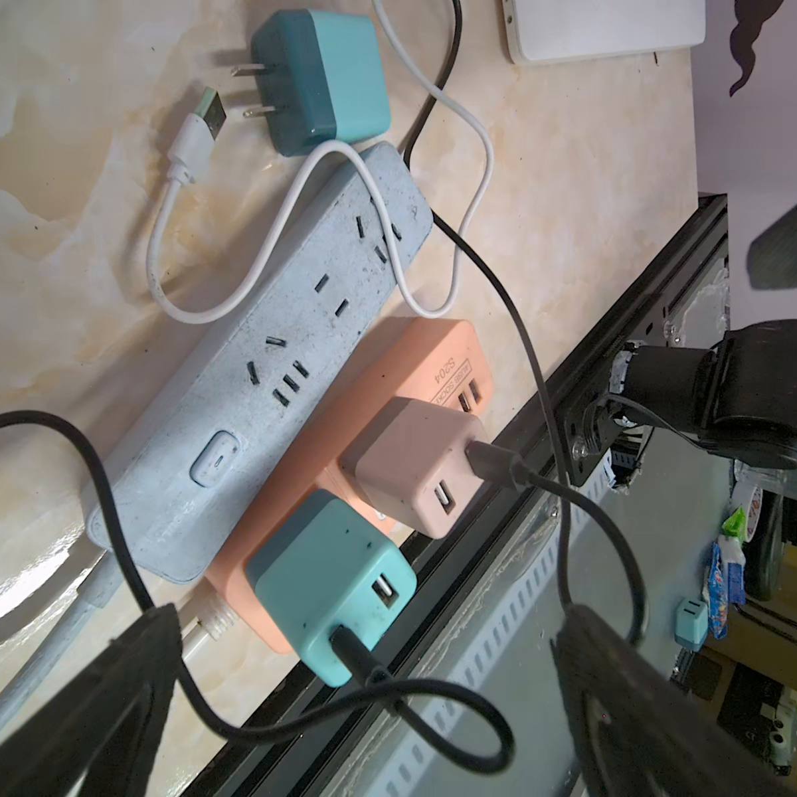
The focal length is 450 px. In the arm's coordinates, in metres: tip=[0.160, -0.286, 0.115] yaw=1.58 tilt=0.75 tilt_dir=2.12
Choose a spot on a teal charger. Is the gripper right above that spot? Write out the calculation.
Teal charger: pixel (328, 574)
Going straight down, the gripper lands at: (222, 521)
Gap right in the image ≈ 0.019 m
Gap up in the image ≈ -0.008 m
Image right, in the arm's axes = (cos(yaw), sin(yaw)) = (cos(1.58), sin(1.58)) = (-0.009, 1.000)
Image up, in the arm's axes = (-sin(yaw), cos(yaw)) = (-1.000, -0.009)
Move = gap right · image right + gap up · image up = 0.019 · (-0.009, 1.000) + (-0.008) · (-1.000, -0.009) = (0.008, 0.019) m
Target = tip + move = (0.160, -0.286) + (0.008, 0.019) = (0.168, -0.267) m
Length of the move = √(0.008² + 0.019²) = 0.021 m
Lined up (within 0.02 m)? 0.021 ≥ 0.02, so no
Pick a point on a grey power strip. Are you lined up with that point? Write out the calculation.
Grey power strip: pixel (195, 457)
Going straight down, the gripper lands at: (222, 521)
Gap right in the image ≈ -0.008 m
Gap up in the image ≈ 0.023 m
Image right, in the arm's axes = (cos(yaw), sin(yaw)) = (cos(1.58), sin(1.58)) = (-0.009, 1.000)
Image up, in the arm's axes = (-sin(yaw), cos(yaw)) = (-1.000, -0.009)
Move = gap right · image right + gap up · image up = -0.008 · (-0.009, 1.000) + 0.023 · (-1.000, -0.009) = (-0.023, -0.008) m
Target = tip + move = (0.160, -0.286) + (-0.023, -0.008) = (0.137, -0.294) m
Length of the move = √((-0.023)² + (-0.008)²) = 0.024 m
Lined up (within 0.02 m)? 0.024 ≥ 0.02, so no
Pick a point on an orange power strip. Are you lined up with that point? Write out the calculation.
Orange power strip: pixel (434, 366)
Going straight down, the gripper lands at: (222, 521)
Gap right in the image ≈ 0.103 m
Gap up in the image ≈ 0.046 m
Image right, in the arm's axes = (cos(yaw), sin(yaw)) = (cos(1.58), sin(1.58)) = (-0.009, 1.000)
Image up, in the arm's axes = (-sin(yaw), cos(yaw)) = (-1.000, -0.009)
Move = gap right · image right + gap up · image up = 0.103 · (-0.009, 1.000) + 0.046 · (-1.000, -0.009) = (-0.047, 0.103) m
Target = tip + move = (0.160, -0.286) + (-0.047, 0.103) = (0.113, -0.183) m
Length of the move = √((-0.047)² + 0.103²) = 0.113 m
Lined up (within 0.02 m)? 0.113 ≥ 0.02, so no
